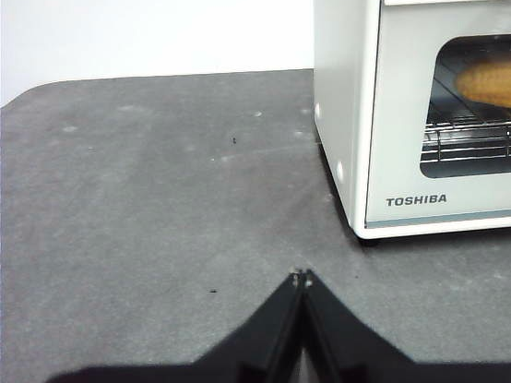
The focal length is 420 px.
**I'm trying to aim at the cream-white boxy toaster oven at [402, 89] — tell me the sideways and up/down shift. Give it in mm. Leave out the unit. Count left and down as positive.**
(-55, -46)

**How far in the gripper's pointing direction does the cream-white boxy toaster oven at [402, 89] lie beyond the fingertips? Give it in mm. Leave out the unit.**
134

